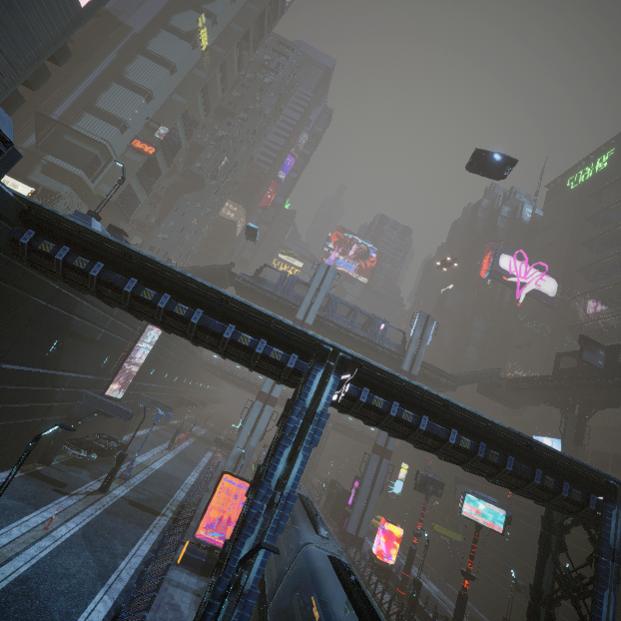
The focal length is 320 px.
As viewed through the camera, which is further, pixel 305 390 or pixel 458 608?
pixel 458 608

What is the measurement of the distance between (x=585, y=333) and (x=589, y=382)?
26.8 metres

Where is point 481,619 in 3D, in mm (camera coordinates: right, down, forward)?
(15469, 27933, 28348)

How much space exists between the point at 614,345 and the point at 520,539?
2052cm

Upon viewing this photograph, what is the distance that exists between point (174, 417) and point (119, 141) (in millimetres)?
44541

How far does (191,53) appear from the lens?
4833 cm

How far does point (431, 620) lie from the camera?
71.9ft

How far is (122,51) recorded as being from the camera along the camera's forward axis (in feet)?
147

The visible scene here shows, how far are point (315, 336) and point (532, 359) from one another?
62.3 metres

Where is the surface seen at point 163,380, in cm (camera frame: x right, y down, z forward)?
(-1856, 894, 4046)

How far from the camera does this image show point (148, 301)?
1235cm

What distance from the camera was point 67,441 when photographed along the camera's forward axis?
875 inches

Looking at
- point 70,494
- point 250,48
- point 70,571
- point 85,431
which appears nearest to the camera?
point 70,571

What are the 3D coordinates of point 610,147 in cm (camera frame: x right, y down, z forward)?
(6101, -3310, 6451)

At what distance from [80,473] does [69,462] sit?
1.72 metres

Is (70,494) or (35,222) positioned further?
(70,494)

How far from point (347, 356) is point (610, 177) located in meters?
79.0

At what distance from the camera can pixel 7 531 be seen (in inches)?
540

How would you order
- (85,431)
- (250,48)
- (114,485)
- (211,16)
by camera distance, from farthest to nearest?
(250,48) > (211,16) > (85,431) > (114,485)

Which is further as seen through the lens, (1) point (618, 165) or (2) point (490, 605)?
(1) point (618, 165)

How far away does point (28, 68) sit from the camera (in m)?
20.6

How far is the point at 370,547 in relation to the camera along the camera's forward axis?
115 ft

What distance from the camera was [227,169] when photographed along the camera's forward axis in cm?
6623
